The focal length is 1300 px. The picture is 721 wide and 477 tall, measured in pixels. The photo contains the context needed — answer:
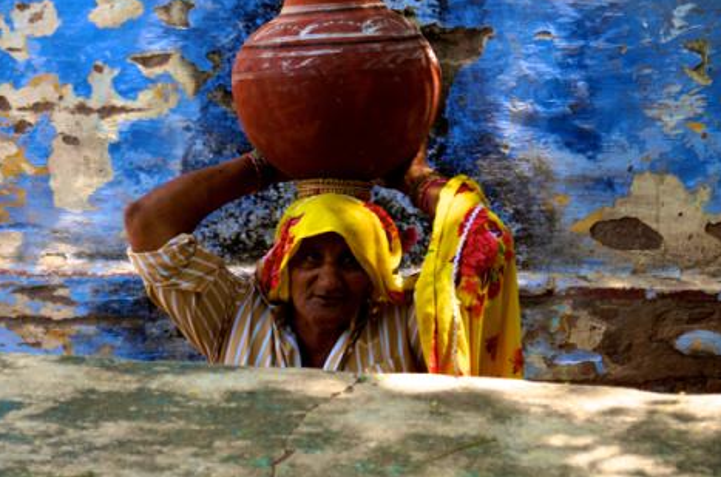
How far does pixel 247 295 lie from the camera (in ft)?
11.3

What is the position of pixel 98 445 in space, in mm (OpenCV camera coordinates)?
(-354, 279, 1755)

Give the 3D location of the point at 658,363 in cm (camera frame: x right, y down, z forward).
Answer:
(104, 44, 457)

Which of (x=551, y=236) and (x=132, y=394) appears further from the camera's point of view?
(x=551, y=236)

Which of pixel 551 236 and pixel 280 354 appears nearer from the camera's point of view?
pixel 280 354

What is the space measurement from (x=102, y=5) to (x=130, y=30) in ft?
0.43

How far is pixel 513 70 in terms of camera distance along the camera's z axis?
14.9ft

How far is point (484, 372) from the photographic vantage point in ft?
10.5

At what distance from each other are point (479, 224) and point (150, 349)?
197cm

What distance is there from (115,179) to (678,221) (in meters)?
2.01

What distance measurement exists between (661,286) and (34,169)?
89.7 inches

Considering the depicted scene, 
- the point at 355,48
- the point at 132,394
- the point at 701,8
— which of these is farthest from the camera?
the point at 701,8

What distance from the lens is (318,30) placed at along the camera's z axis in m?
3.12

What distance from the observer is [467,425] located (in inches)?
71.1

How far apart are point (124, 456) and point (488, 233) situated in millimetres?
1612

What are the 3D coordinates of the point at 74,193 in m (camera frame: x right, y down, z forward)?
(-1.05, -0.16, 4.74)

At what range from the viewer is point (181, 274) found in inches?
132

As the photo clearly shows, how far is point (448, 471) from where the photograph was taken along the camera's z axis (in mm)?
1655

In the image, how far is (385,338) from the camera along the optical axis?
3.27 meters

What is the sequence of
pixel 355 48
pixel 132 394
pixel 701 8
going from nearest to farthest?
pixel 132 394, pixel 355 48, pixel 701 8

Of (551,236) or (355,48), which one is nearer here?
(355,48)

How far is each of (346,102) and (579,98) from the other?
5.45 ft

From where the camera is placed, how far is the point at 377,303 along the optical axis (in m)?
3.32
